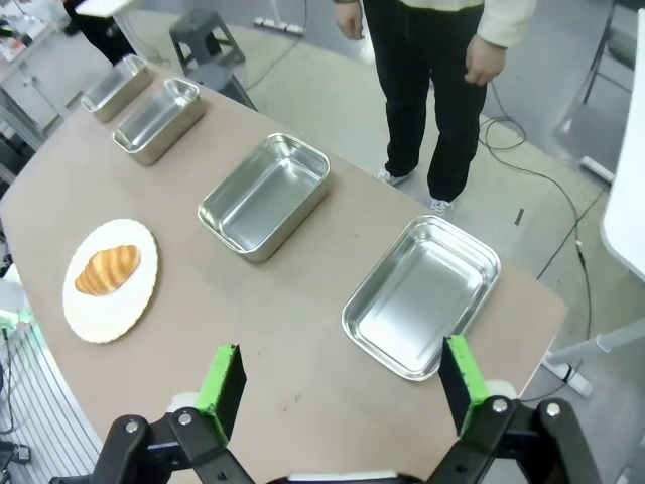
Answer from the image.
Tell me how far into the scene the surface at (48, 205) sits, measured from the camera.
=> 67.1 cm
I'd like the distance from the camera to the surface at (498, 344).
=> 41.4 cm
Now find how far the surface at (415, 256) is from the surface at (504, 363).
=> 18.4 cm
Does the camera see the surface at (242, 70) from a shorter distance than the surface at (415, 256)? Yes or no?
=> No
